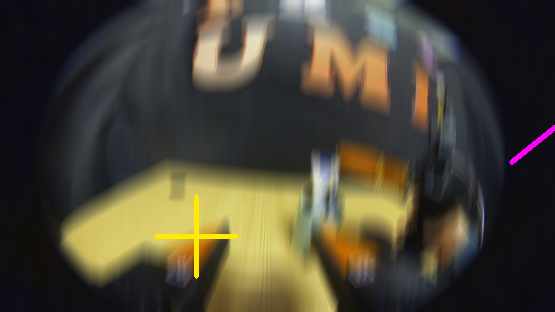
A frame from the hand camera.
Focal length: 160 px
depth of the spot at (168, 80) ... 0.466 meters
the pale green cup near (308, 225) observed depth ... 0.232 meters
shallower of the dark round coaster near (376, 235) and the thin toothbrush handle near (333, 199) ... The thin toothbrush handle
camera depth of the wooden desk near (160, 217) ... 0.261 meters
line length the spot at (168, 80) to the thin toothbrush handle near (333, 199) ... 0.737 meters
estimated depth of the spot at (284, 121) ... 0.532 meters
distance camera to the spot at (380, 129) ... 0.532 meters
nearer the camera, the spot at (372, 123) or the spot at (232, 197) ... The spot at (232, 197)
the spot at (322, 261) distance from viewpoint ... 0.095 meters
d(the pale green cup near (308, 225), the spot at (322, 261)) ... 0.143 meters
